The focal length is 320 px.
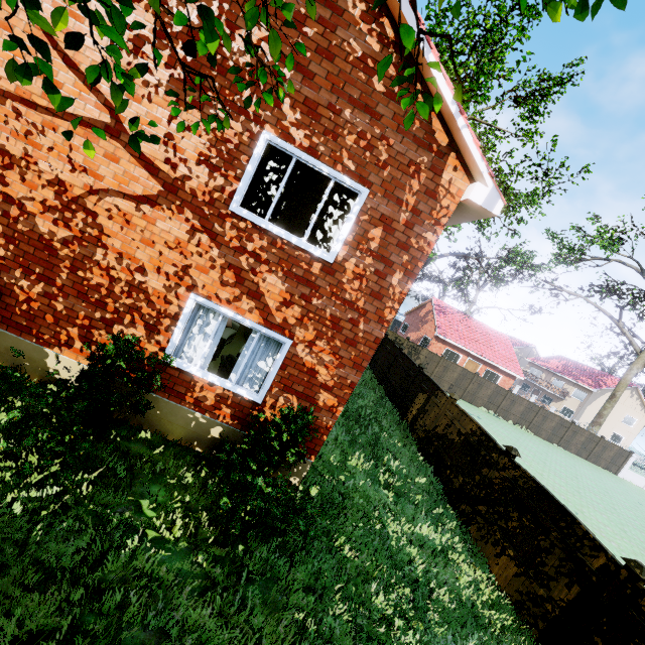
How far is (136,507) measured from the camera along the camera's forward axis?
4734 millimetres

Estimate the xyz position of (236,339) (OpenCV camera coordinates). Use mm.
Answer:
(-2983, 576, 11164)

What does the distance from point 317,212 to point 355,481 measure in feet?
20.4

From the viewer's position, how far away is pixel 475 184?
540 centimetres

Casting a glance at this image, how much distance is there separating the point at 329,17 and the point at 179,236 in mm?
4197

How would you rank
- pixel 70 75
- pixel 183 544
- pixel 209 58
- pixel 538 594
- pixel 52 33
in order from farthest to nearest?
pixel 538 594 > pixel 70 75 > pixel 183 544 > pixel 209 58 > pixel 52 33

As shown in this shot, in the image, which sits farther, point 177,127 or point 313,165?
point 313,165

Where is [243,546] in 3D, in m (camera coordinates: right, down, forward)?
(-1.22, 3.46, 4.98)

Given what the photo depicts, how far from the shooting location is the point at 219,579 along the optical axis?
4332mm

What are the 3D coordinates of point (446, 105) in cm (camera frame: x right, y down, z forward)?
(199, -347, 515)

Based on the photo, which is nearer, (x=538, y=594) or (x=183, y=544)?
(x=183, y=544)

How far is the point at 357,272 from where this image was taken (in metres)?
5.87

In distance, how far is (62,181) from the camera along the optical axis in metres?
5.30

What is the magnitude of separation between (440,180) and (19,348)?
8076mm

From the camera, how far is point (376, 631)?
15.3 feet

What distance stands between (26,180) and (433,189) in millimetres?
6796

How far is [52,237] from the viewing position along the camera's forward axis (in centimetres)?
546

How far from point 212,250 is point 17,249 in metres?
3.24

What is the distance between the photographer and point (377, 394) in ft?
51.6

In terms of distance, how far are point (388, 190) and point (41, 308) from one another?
6.44 metres

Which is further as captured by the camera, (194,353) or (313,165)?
(194,353)

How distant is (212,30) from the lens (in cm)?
161

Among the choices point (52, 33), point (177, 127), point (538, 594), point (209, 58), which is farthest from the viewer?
point (538, 594)
